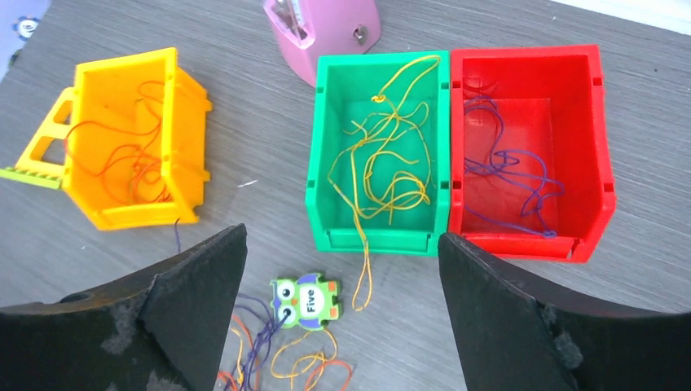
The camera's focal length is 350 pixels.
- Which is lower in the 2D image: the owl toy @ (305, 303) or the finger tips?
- the owl toy @ (305, 303)
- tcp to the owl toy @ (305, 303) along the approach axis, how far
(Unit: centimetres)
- 5.7 cm
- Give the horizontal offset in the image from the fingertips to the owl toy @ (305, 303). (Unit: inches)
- 1.5 in to the left
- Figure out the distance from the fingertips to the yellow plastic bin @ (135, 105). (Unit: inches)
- 16.5 in
